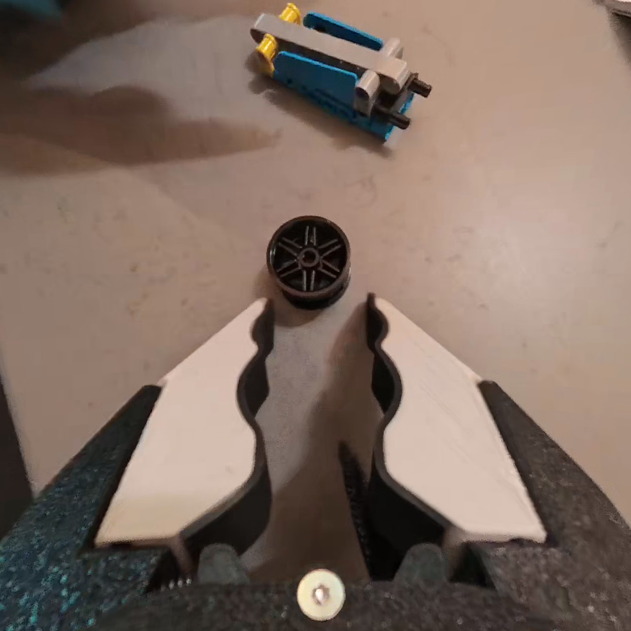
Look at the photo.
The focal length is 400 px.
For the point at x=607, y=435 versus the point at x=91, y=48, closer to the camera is the point at x=607, y=435.
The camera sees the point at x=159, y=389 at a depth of 91 millimeters.
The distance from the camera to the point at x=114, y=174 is 179 millimeters.
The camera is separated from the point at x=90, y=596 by 53 millimeters.
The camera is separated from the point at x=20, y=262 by 173 millimeters.
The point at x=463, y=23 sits 181 millimeters from the camera.
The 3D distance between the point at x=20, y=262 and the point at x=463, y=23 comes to 216 millimeters.
